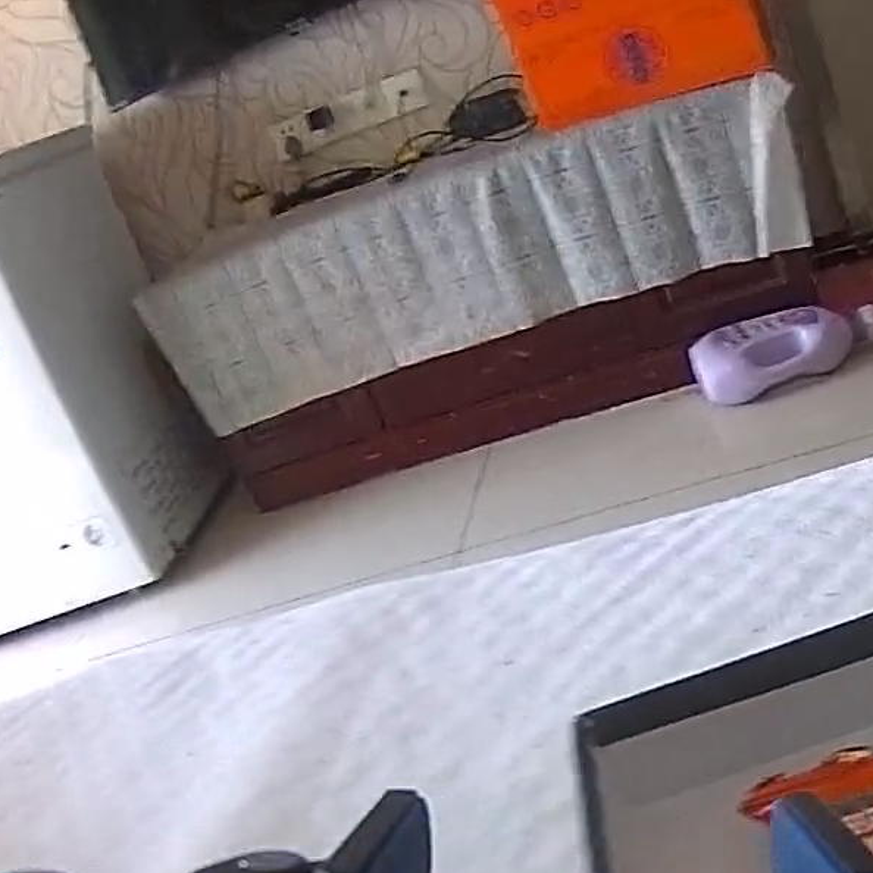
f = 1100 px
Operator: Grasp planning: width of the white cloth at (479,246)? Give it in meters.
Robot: 0.326
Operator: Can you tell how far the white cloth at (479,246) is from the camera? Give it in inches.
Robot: 70.7
